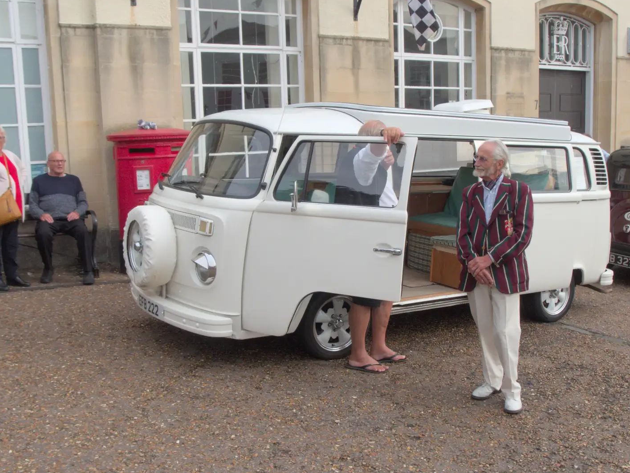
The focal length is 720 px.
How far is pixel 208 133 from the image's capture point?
18.7 feet

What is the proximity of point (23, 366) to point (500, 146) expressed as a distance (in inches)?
144

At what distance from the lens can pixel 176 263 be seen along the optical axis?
17.3 ft

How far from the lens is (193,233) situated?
515 centimetres

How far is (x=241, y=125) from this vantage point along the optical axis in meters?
5.45

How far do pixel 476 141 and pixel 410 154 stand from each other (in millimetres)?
1041

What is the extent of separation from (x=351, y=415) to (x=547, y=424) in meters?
1.22

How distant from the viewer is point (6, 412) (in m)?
4.37

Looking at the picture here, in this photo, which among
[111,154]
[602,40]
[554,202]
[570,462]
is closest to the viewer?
[570,462]

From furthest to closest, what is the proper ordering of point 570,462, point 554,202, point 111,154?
point 111,154 → point 554,202 → point 570,462

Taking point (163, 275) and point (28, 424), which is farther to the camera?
point (163, 275)

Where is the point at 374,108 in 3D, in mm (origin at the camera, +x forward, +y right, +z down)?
(5397, 447, -968)

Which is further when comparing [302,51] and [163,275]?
[302,51]

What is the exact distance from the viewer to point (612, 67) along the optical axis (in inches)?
551

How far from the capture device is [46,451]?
3894mm

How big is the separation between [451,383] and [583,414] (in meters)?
0.91

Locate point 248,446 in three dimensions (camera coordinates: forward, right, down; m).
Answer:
(4.03, -0.38, 1.18)

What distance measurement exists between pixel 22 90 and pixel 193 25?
2.33m

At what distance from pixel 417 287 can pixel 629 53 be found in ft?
34.6

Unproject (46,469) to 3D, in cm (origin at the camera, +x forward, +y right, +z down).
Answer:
(370, -139, 120)

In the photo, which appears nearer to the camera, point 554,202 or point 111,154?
point 554,202

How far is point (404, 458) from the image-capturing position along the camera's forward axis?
3966 millimetres

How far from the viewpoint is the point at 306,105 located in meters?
5.83
